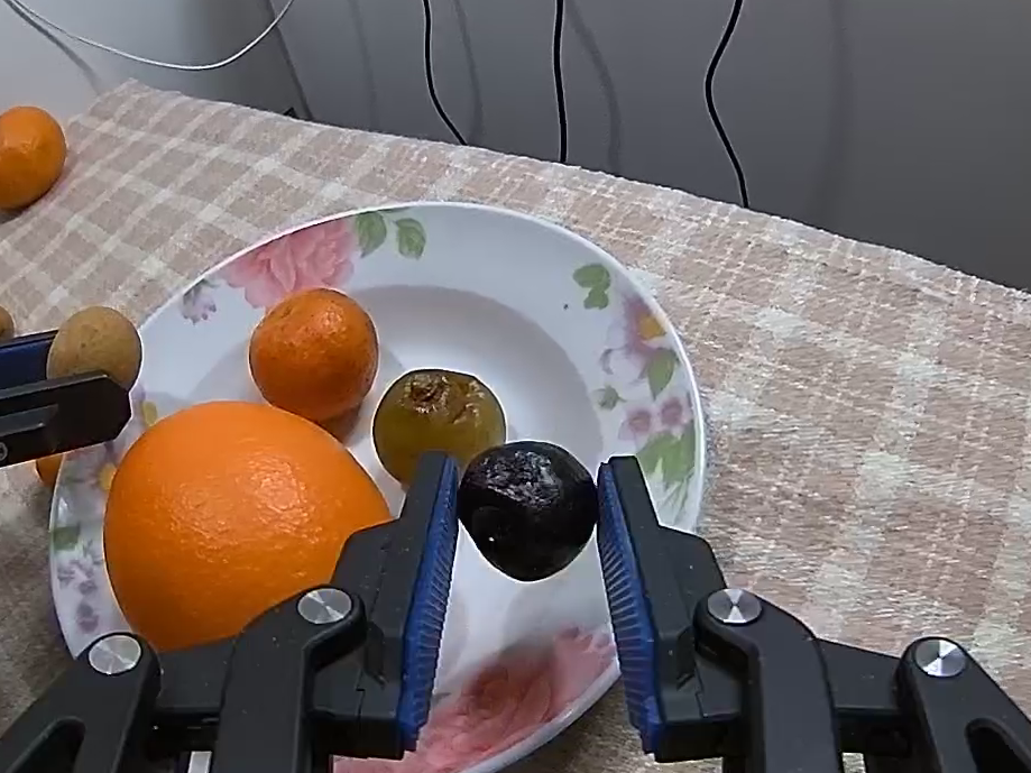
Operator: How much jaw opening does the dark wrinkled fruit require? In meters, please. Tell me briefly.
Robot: Measured across, the dark wrinkled fruit comes to 0.023m.
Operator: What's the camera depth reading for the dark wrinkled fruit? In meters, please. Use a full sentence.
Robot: The distance from the camera to the dark wrinkled fruit comes out to 0.109m.
